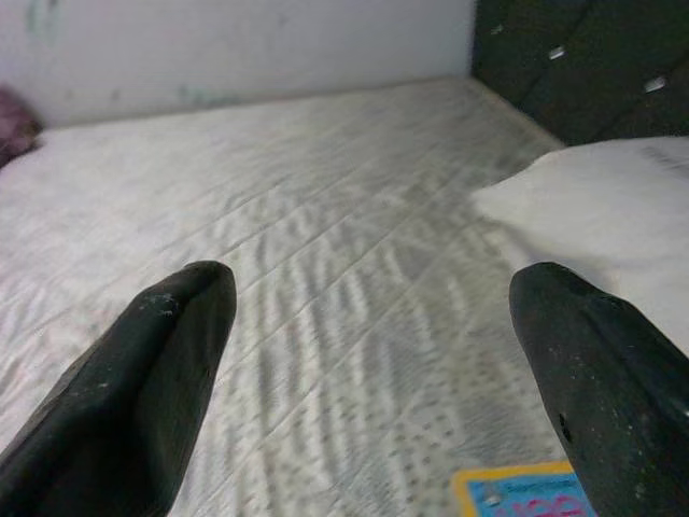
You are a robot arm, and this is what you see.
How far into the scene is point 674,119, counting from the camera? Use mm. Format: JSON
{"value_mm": 641}
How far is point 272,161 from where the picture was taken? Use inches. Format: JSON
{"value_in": 37.2}
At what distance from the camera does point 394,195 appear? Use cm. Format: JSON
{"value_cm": 80.3}
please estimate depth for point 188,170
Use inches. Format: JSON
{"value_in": 37.1}
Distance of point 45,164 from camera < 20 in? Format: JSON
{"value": false}
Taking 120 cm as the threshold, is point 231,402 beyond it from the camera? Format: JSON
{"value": false}
